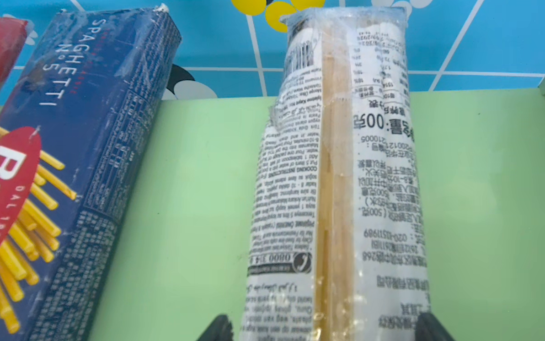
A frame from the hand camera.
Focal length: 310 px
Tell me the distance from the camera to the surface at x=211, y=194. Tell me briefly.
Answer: Depth: 17.7 centimetres.
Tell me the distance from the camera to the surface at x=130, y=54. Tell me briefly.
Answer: Depth: 19.3 centimetres.
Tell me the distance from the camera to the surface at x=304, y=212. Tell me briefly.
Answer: Depth: 12.1 centimetres.
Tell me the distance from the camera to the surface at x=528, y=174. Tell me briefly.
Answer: Depth: 13.9 centimetres.
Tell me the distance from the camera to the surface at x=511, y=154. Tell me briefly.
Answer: Depth: 14.5 centimetres.
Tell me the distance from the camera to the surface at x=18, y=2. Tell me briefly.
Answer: Depth: 33.6 centimetres.
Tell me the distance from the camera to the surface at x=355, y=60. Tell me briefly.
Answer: The camera is 14.8 centimetres from the surface at x=355, y=60.
